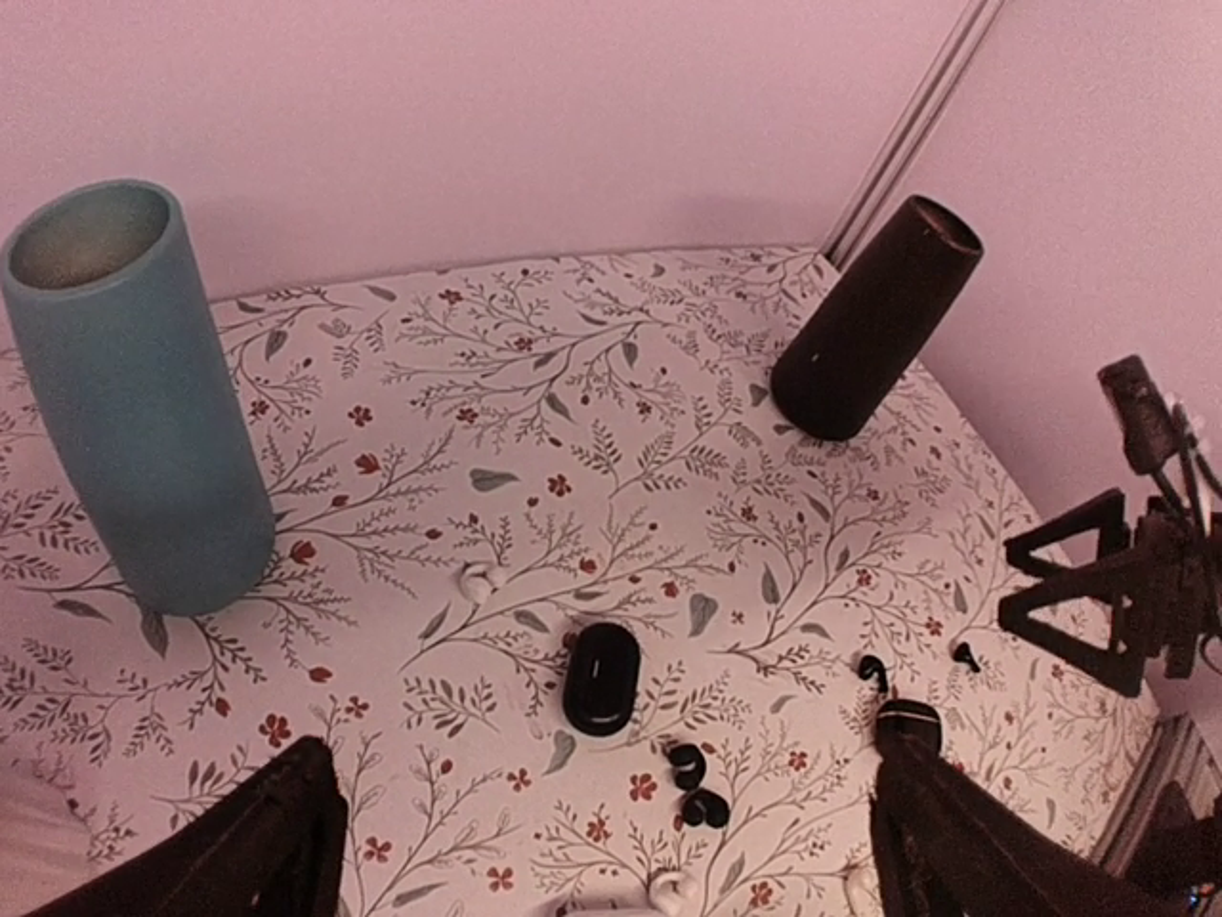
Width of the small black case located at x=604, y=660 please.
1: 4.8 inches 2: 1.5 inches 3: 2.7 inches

2

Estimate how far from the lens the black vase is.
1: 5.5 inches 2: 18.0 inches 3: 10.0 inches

2

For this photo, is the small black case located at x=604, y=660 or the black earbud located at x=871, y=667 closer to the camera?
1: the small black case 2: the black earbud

1

